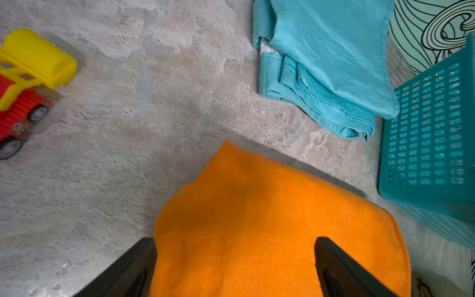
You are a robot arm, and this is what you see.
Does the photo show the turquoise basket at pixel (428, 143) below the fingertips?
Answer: no
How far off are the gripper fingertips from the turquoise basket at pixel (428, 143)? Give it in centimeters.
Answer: roughly 29.8cm
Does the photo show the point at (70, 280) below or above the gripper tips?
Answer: below
